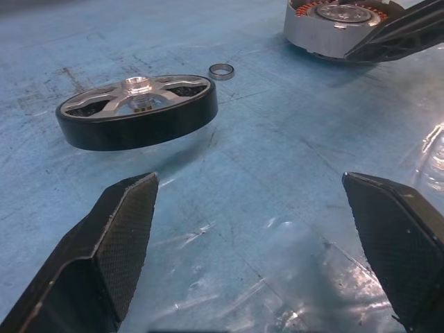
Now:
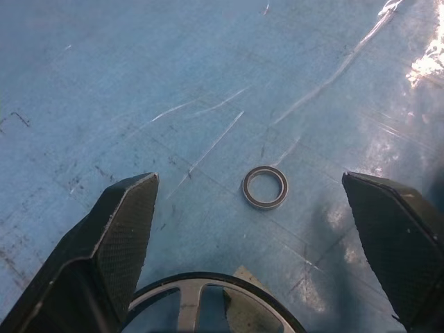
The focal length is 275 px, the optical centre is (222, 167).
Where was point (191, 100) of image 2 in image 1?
[196, 43]
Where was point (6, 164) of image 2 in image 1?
[85, 49]
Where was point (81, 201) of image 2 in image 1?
[119, 65]
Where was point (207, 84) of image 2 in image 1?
[208, 39]
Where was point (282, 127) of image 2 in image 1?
[243, 57]
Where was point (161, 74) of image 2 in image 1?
[184, 32]
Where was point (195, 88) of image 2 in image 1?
[201, 39]
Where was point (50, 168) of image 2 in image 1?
[108, 54]
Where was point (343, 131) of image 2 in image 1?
[277, 63]
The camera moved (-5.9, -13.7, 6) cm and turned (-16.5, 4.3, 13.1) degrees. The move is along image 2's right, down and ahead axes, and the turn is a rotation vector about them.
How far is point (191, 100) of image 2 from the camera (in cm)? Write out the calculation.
Match in image 1: (196, 43)
Lens distortion: small
Corrected for the turn = (196, 43) rotated by (16.5, -4.3, -13.1) degrees = (124, -58)
Parallax in y = -58 - 100 = -158 px
Pixels from centre = -58 - 167 = -225 px
Depth = (focal length × move down - pixels from centre × move ahead) / parallax = (275 × (-13.7) - (-225) × 6) / (-158) = (-3767.5 - (-1350)) / (-158) = -2417.5 / (-158) = 15.3 cm
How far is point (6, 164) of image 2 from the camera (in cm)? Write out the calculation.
Match in image 1: (85, 49)
Lens distortion: small
Corrected for the turn = (85, 49) rotated by (16.5, -4.3, -13.1) degrees = (-9, -22)
Parallax in y = -22 - 164 = -186 px
Pixels from centre = -22 - 167 = -189 px
Depth = (focal length × move down - pixels from centre × move ahead) / parallax = (275 × (-13.7) - (-189) × 6) / (-186) = (-3767.5 - (-1134)) / (-186) = -2633.5 / (-186) = 14.2 cm
